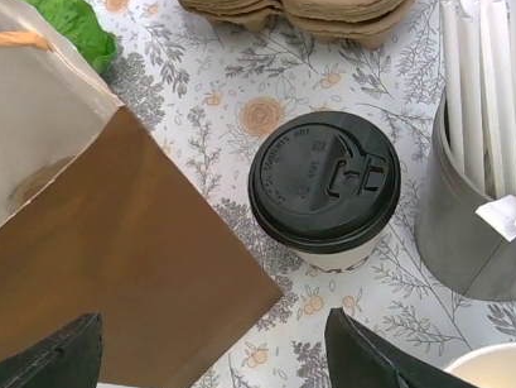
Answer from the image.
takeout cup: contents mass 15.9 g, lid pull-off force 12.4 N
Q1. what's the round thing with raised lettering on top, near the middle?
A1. It's a disposable coffee cup with a lid on.

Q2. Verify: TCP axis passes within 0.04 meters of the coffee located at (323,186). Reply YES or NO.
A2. NO

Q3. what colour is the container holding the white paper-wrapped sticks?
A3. The container is grey.

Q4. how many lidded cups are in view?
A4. There is one lidded cup.

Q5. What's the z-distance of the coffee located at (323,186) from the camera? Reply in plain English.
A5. The coffee located at (323,186) sits about 0.285 meters away.

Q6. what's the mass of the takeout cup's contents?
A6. 15.9 g

